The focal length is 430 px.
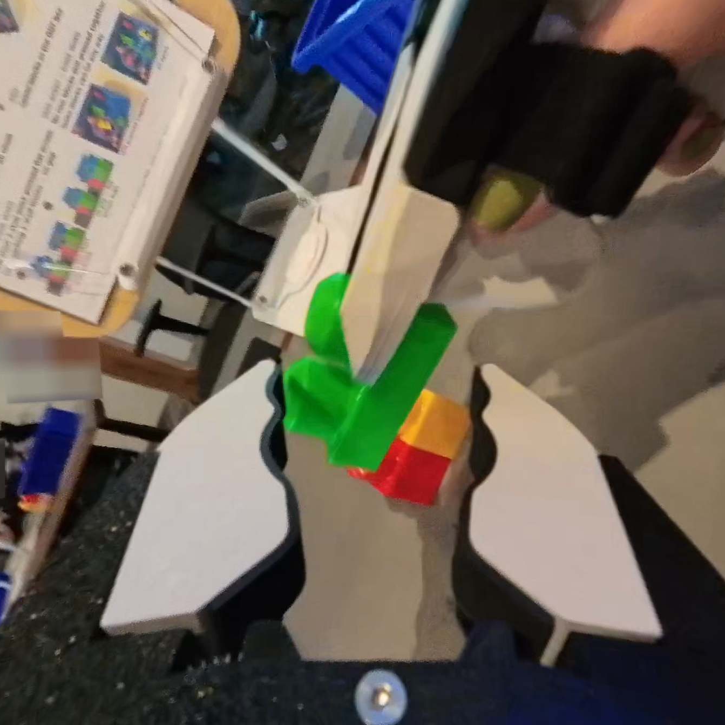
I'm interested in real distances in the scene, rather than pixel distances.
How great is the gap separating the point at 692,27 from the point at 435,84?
0.155 feet

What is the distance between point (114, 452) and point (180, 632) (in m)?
2.63

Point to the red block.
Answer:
[405, 476]

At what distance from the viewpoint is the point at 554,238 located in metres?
0.11

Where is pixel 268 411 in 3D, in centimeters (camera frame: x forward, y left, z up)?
(10.5, 2.2, -1.2)

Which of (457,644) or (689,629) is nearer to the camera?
(689,629)

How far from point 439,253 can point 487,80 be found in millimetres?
32

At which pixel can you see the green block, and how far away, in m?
[363,400], 0.137 m

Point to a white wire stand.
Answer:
(301,260)

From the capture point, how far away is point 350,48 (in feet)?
1.33

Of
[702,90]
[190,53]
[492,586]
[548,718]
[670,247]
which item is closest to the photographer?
[548,718]

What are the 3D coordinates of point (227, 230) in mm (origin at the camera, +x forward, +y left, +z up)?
(1460, 435, 415)

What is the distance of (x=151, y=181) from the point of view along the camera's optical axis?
411 millimetres

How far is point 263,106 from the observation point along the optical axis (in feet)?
8.81

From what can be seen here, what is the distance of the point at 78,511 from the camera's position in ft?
5.20

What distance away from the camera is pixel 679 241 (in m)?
0.20

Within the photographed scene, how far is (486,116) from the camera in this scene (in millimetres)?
86

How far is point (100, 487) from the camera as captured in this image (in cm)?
159.8

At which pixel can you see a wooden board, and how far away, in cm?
(202, 11), 41.4 cm

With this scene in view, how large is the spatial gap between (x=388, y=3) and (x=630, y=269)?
258 mm

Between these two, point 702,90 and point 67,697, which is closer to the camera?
point 67,697
